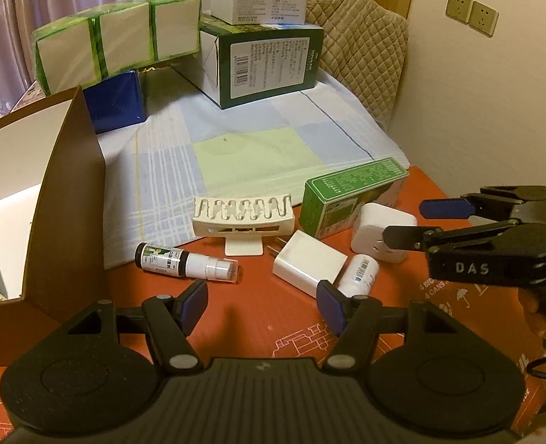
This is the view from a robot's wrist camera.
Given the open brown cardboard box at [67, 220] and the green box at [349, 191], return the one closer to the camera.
open brown cardboard box
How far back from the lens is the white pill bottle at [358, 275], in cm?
21.0
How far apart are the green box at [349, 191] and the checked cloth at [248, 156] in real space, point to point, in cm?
14.8
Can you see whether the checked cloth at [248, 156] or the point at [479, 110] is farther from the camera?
point at [479, 110]
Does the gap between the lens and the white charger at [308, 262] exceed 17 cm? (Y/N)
Y
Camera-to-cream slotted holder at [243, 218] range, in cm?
22.0
